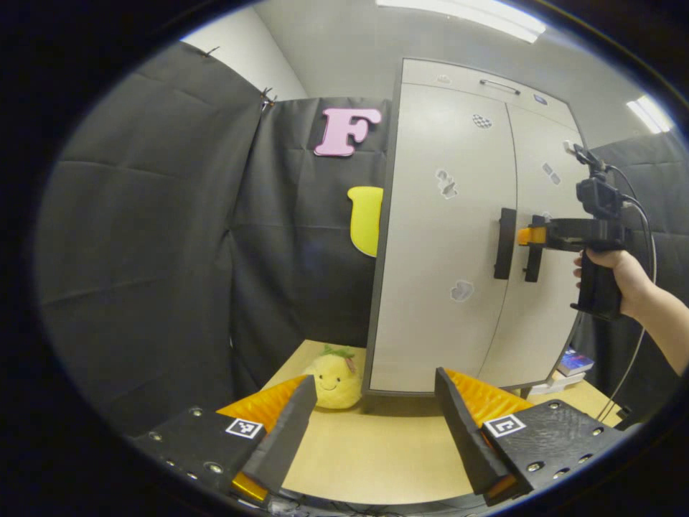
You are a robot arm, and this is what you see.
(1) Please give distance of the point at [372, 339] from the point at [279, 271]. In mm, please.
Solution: Roughly 620 mm in a straight line.
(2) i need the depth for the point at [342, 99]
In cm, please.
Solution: 90 cm or so.
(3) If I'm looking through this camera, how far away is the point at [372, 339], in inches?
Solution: Roughly 18 in.
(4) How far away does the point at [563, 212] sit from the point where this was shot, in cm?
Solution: That's 33 cm.
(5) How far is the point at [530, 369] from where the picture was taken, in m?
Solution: Somewhere near 0.39 m.
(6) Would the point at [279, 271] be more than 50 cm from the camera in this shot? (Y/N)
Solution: Y
